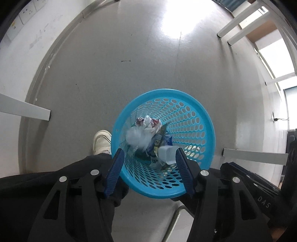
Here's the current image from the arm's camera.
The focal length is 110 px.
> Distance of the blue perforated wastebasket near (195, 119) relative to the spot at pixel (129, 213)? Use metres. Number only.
0.530
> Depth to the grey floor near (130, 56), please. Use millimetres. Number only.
499
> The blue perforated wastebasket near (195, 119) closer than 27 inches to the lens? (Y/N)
Y
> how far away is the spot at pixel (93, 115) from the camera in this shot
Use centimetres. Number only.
44.2
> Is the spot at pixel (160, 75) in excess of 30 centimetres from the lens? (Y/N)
Y
